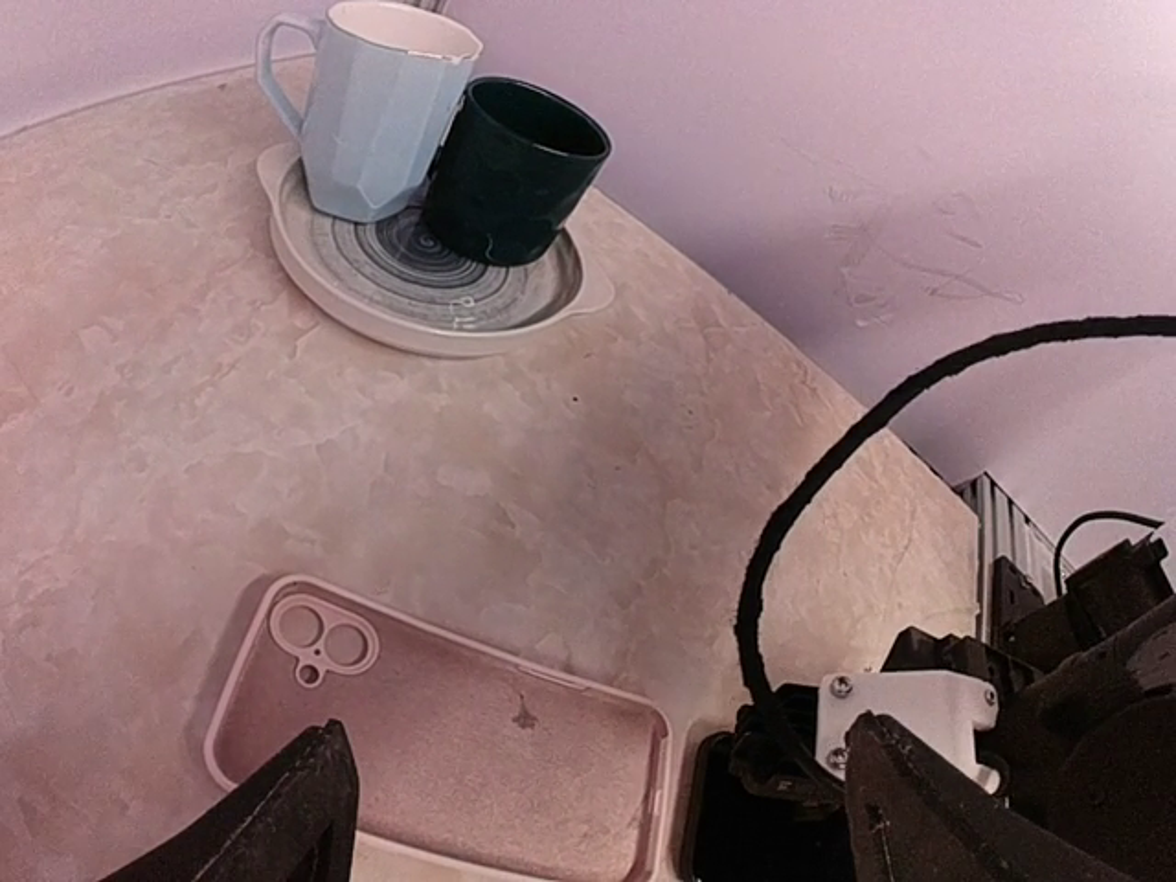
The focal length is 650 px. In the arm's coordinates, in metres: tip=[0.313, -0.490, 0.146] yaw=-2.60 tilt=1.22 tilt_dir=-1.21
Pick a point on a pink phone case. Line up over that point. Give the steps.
Pink phone case: at (511, 767)
Going straight down, the gripper lands at: (418, 836)
Error right in the picture ≈ 0.032 m
Error up in the picture ≈ 0.030 m
Picture right, in the arm's axes = (cos(yaw), sin(yaw)) = (cos(-2.60), sin(-2.60)) = (-0.857, -0.516)
Picture up, in the arm's axes = (-sin(yaw), cos(yaw)) = (0.516, -0.857)
Move = error right × picture right + error up × picture up = 0.032 × (-0.857, -0.516) + 0.030 × (0.516, -0.857) = (-0.012, -0.042) m
Target = tip + move = (0.313, -0.490) + (-0.012, -0.042) = (0.301, -0.532) m
Distance to move = √((-0.012)² + (-0.042)²) = 0.044 m
Already lined up (within 0.02 m)? 0.044 ≥ 0.02, so no
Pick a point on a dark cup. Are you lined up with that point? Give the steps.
Dark cup: at (520, 157)
Going straight down, the gripper lands at: (418, 836)
Error right in the picture ≈ -0.018 m (as if seen from straight overhead; perspective puts the point's pixel right of the landing spot)
Error up in the picture ≈ 0.285 m
Picture right, in the arm's axes = (cos(yaw), sin(yaw)) = (cos(-2.60), sin(-2.60)) = (-0.857, -0.516)
Picture up, in the arm's axes = (-sin(yaw), cos(yaw)) = (0.516, -0.857)
Move = error right × picture right + error up × picture up = -0.018 × (-0.857, -0.516) + 0.285 × (0.516, -0.857) = (0.162, -0.235) m
Target = tip + move = (0.313, -0.490) + (0.162, -0.235) = (0.475, -0.725) m
Distance to move = √(0.162² + (-0.235)²) = 0.285 m
Lined up (within 0.02 m)? 0.285 ≥ 0.02, so no
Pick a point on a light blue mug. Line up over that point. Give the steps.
Light blue mug: at (394, 65)
Going straight down, the gripper lands at: (418, 836)
Error right in the picture ≈ -0.093 m
Error up in the picture ≈ 0.273 m
Picture right, in the arm's axes = (cos(yaw), sin(yaw)) = (cos(-2.60), sin(-2.60)) = (-0.857, -0.516)
Picture up, in the arm's axes = (-sin(yaw), cos(yaw)) = (0.516, -0.857)
Move = error right × picture right + error up × picture up = -0.093 × (-0.857, -0.516) + 0.273 × (0.516, -0.857) = (0.221, -0.186) m
Target = tip + move = (0.313, -0.490) + (0.221, -0.186) = (0.534, -0.676) m
Distance to move = √(0.221² + (-0.186)²) = 0.289 m
Already lined up (within 0.02 m)? 0.289 ≥ 0.02, so no
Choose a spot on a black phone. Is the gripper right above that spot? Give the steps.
Black phone: at (741, 836)
Going straight down, the gripper lands at: (418, 836)
Error right in the picture ≈ 0.133 m
Error up in the picture ≈ 0.005 m
Picture right, in the arm's axes = (cos(yaw), sin(yaw)) = (cos(-2.60), sin(-2.60)) = (-0.857, -0.516)
Picture up, in the arm's axes = (-sin(yaw), cos(yaw)) = (0.516, -0.857)
Move = error right × picture right + error up × picture up = 0.133 × (-0.857, -0.516) + 0.005 × (0.516, -0.857) = (-0.111, -0.073) m
Target = tip + move = (0.313, -0.490) + (-0.111, -0.073) = (0.202, -0.563) m
Distance to move = √((-0.111)² + (-0.073)²) = 0.133 m
Lined up (within 0.02 m)? 0.133 ≥ 0.02, so no
